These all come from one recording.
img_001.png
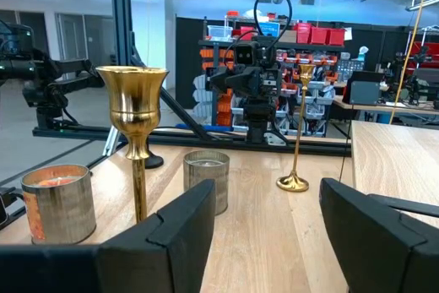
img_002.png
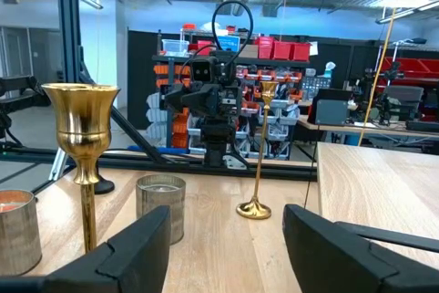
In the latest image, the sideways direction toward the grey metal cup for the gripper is left.
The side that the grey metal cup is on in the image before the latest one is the left.
